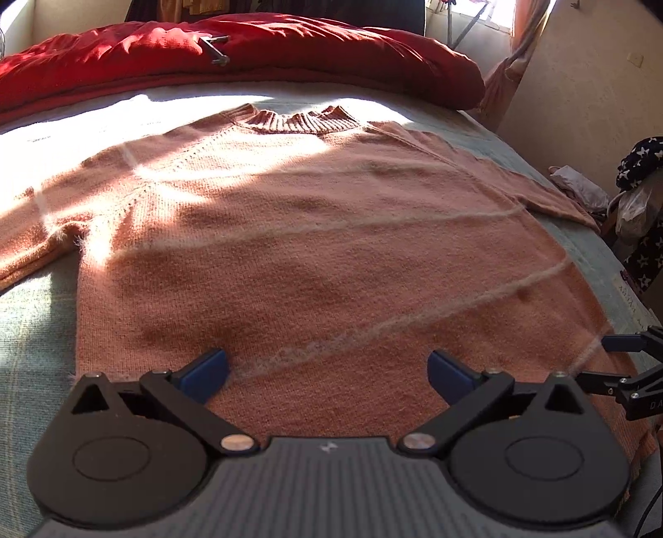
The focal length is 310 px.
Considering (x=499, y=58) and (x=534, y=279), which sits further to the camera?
(x=499, y=58)

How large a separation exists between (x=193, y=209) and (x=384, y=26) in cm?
174.0

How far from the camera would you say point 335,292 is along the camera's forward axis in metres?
0.186

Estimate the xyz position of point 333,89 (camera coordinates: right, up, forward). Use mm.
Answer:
(11, 395, 555)

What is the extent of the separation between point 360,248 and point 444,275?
67mm

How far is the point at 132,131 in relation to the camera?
30.6cm

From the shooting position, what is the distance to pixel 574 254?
1.149ft

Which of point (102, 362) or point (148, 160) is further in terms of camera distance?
point (148, 160)

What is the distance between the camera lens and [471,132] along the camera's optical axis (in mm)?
628

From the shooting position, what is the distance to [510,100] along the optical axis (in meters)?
1.477

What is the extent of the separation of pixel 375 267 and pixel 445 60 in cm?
82.8

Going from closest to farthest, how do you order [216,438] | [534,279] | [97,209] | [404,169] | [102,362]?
[216,438] < [102,362] < [97,209] < [534,279] < [404,169]

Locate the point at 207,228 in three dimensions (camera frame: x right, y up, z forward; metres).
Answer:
(-0.084, 0.035, 0.201)

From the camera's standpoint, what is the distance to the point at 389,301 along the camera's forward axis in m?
0.192

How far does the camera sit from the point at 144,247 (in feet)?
0.569

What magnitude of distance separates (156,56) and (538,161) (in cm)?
185.4

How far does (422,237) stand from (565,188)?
1.201m

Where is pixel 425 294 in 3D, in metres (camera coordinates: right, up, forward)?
(0.066, -0.010, 0.203)

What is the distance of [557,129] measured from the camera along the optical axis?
122.6 cm

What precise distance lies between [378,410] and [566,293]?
0.847 feet

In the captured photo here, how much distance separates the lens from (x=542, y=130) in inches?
51.86

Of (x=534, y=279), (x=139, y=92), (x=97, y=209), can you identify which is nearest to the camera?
(x=97, y=209)

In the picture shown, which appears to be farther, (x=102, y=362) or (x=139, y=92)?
(x=139, y=92)
